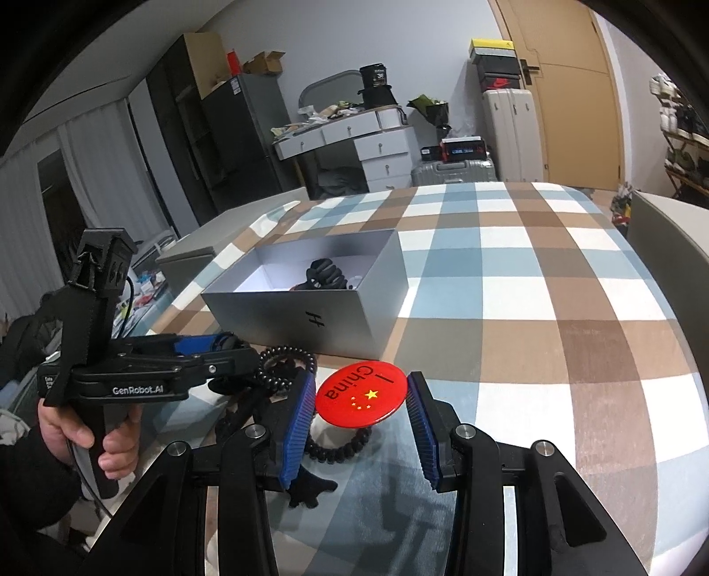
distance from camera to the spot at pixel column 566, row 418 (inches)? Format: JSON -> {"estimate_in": 4.7}
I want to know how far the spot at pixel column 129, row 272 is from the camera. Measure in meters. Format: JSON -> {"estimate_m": 0.927}
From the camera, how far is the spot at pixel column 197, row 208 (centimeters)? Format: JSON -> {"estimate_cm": 239.8}
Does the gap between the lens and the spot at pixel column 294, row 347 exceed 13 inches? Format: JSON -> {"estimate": false}
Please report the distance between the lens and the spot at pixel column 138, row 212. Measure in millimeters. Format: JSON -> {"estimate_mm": 2296}
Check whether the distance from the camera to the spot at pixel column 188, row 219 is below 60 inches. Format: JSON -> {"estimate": false}
